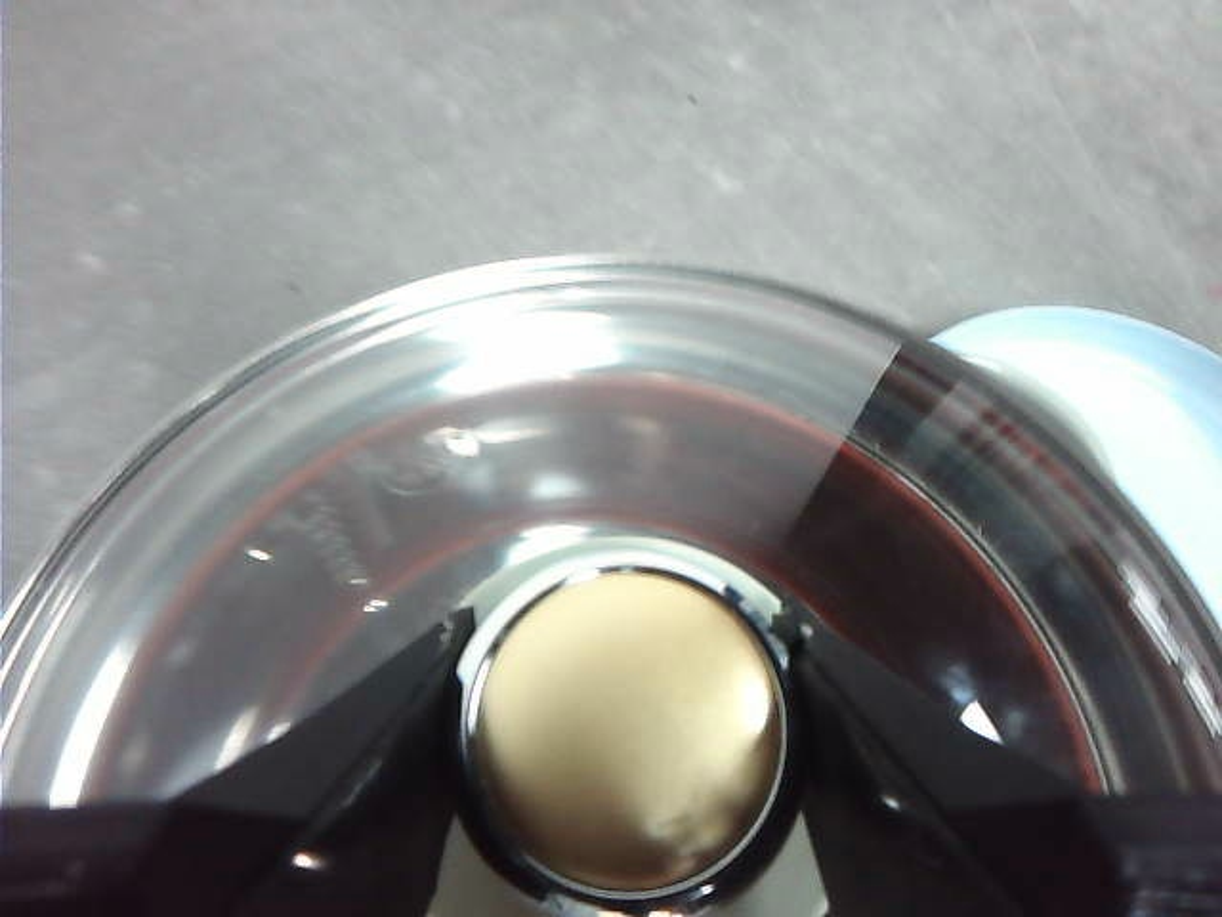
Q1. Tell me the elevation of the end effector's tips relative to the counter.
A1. The tips are 18.2 cm up.

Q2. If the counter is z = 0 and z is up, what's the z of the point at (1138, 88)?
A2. It's 0.0 cm up.

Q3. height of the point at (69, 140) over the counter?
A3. Its height is 0.0 cm.

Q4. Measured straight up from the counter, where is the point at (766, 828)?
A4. Its height is 19.6 cm.

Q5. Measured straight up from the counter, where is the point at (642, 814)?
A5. It's 19.7 cm up.

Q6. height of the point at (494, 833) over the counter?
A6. Its height is 19.4 cm.

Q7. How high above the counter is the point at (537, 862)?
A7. It's 19.5 cm up.

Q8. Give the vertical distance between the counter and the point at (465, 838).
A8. Its height is 18.6 cm.

